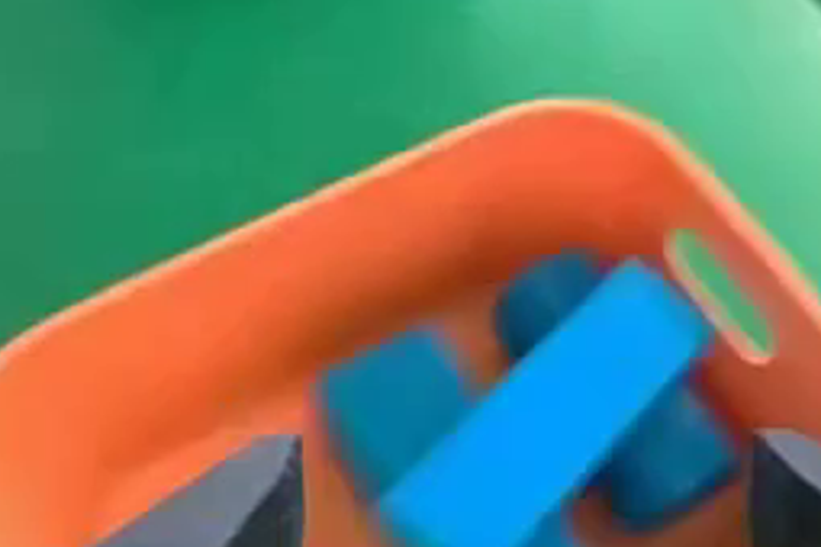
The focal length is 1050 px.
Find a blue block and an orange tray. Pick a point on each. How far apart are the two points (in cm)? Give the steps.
Blue block: at (490, 490), depth ≈ 18.6 cm
Orange tray: at (169, 371), depth ≈ 21.1 cm
Difference in the image plane ≈ 6.7 cm
Depth difference = 21.1 - 18.6 = 2.5 cm
Total distance = sqrt(difference in the image plane^2 + depth difference^2) = sqrt(6.7^2 + 2.5^2) = 7.2 cm
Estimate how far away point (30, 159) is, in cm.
27.6
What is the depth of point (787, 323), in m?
0.199
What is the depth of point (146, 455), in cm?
22.5
